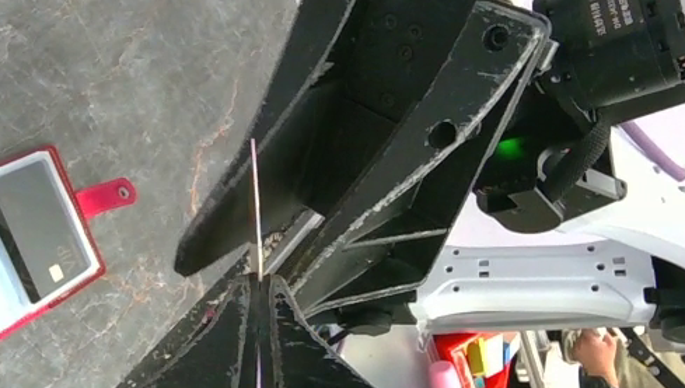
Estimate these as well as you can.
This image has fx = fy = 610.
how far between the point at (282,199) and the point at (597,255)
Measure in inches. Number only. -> 14.8
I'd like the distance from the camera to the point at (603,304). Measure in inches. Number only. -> 19.8
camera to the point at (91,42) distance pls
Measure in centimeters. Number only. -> 47.0
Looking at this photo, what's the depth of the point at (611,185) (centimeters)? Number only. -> 34.7
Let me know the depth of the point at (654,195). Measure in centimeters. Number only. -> 37.4
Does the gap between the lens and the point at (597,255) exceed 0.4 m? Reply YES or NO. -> YES.
